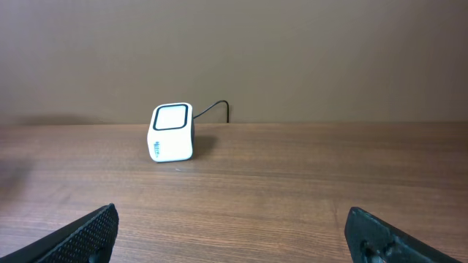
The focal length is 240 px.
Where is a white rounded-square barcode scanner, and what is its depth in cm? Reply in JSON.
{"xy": [171, 131], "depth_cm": 48.2}
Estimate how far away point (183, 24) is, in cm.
55.6
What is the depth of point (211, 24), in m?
0.545
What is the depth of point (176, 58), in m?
0.597
